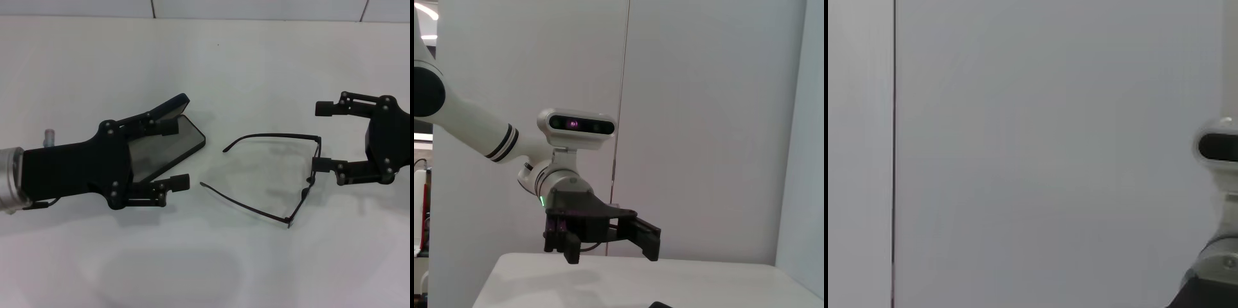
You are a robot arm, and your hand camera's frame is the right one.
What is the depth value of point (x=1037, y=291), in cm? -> 89.6
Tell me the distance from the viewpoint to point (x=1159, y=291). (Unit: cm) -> 87.0
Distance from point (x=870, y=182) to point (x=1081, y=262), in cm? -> 25.3
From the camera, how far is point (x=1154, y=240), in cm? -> 86.9
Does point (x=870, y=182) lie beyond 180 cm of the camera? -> no
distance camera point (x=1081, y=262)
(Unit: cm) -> 88.5
